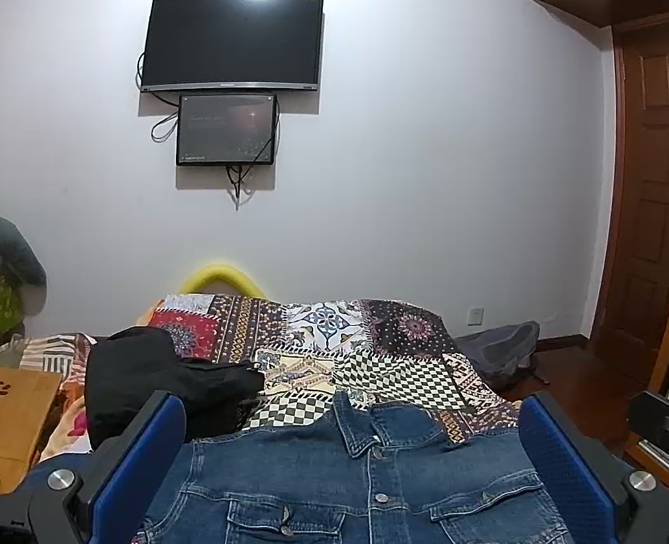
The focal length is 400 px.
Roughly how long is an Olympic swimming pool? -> 50 metres
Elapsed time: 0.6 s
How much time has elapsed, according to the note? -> The elapsed time is 0.6 s.
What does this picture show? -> A denim jacket is laid out between two blue gripper fingers, with a patterned cloth and a black garment behind it and screens on a pale wall.
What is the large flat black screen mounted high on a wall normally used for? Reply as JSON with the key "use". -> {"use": "watching programmes and videos"}
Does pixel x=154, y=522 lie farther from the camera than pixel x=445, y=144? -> no
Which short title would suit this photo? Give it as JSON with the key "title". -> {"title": "Denim Jacket Laid Out Before a Robot Gripper"}
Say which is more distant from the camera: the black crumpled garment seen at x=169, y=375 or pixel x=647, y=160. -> pixel x=647, y=160
